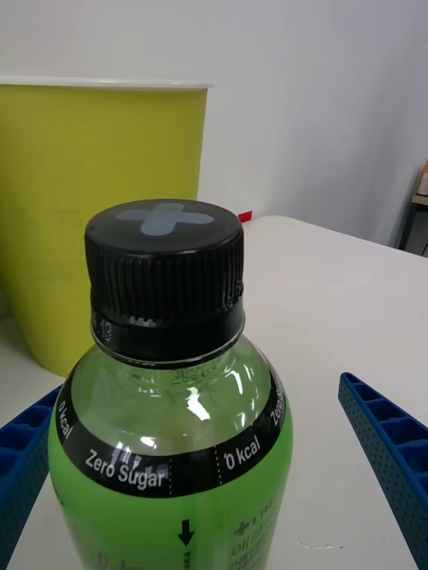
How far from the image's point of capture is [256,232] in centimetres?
62.3

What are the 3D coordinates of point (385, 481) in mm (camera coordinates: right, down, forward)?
(49, 56, 99)

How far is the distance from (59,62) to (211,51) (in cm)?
20.6

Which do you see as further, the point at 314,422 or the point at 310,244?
the point at 310,244

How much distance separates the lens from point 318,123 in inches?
26.99

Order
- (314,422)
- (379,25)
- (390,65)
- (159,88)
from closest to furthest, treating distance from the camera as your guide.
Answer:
(159,88), (314,422), (379,25), (390,65)

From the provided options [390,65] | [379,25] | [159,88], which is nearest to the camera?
[159,88]

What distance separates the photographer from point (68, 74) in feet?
1.11

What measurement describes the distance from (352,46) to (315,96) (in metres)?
0.14

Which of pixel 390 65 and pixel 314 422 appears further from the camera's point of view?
pixel 390 65

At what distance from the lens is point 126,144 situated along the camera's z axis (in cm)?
20.8

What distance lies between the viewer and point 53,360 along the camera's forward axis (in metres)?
0.30

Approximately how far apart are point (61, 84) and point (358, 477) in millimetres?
302

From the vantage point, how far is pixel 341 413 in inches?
11.38

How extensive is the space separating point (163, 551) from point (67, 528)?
0.545 feet

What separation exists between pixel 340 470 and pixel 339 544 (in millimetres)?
49

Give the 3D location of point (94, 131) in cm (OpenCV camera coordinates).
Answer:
(-6.6, -8.7, 19.3)

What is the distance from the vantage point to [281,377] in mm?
321

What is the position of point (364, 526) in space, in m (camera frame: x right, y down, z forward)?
(0.094, 0.149, 0.215)

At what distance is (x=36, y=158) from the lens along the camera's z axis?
193 millimetres

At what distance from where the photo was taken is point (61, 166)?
0.651 ft

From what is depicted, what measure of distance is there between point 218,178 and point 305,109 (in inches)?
9.59
